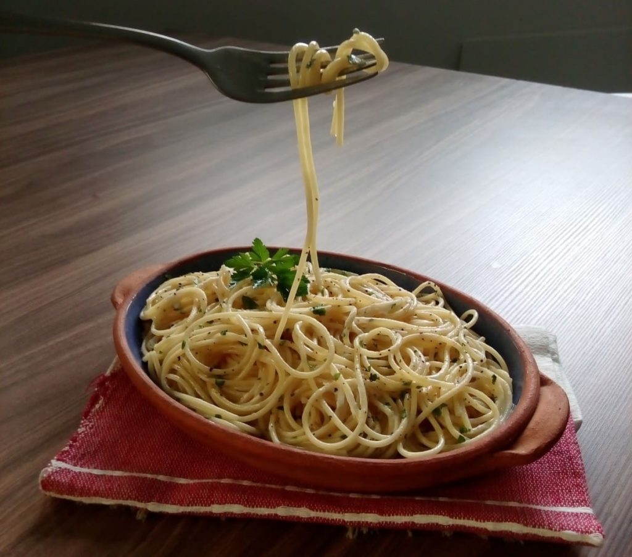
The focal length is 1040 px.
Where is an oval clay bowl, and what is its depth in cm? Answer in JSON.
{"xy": [352, 471], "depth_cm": 51.6}
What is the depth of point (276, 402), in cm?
58.8
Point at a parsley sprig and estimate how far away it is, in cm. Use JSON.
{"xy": [267, 269], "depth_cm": 64.1}
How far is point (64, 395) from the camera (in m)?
0.625
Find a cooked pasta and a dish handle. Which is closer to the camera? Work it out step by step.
Cooked pasta: at (324, 338), depth ≈ 61.7 cm
Dish handle: at (536, 429), depth ≈ 55.2 cm
Comparison: 55.2 < 61.7
Closer: dish handle
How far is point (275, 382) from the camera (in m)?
0.602
